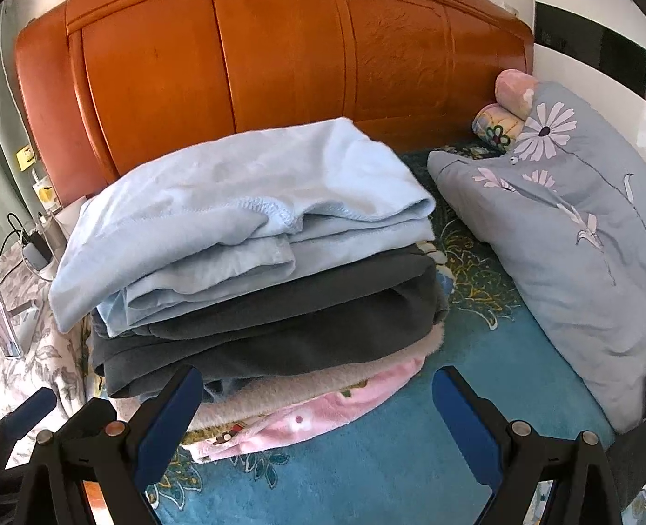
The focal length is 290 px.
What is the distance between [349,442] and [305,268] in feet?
0.87

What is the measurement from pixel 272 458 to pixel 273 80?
2.178ft

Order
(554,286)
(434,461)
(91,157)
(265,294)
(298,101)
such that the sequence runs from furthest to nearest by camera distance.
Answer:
(298,101)
(91,157)
(554,286)
(434,461)
(265,294)

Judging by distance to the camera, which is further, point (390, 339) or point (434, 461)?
point (434, 461)

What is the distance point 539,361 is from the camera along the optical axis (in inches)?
13.39

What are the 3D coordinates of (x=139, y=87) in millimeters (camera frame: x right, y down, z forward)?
(-345, -347, 384)

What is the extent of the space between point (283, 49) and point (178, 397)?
0.63 m

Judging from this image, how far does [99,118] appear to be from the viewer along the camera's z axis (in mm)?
374

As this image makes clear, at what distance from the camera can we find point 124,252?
11.0cm

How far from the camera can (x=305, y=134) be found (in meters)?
0.21

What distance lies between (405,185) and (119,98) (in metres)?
0.56

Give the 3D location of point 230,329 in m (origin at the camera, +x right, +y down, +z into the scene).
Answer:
(-0.047, 0.034, 0.137)

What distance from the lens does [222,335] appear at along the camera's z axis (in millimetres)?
155

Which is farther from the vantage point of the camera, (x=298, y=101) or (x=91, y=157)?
(x=298, y=101)

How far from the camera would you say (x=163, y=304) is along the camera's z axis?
0.366 feet

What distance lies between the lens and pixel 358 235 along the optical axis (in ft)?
0.49

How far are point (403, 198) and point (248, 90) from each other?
51.4 cm

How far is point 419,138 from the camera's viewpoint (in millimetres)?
794

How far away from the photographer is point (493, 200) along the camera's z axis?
45.3 centimetres

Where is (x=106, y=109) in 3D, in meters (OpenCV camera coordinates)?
(-0.414, -0.310, 0.372)

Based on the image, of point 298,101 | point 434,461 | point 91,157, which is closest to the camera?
point 434,461

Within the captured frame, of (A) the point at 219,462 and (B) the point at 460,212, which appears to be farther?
(B) the point at 460,212

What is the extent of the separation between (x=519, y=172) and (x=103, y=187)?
98.9 centimetres
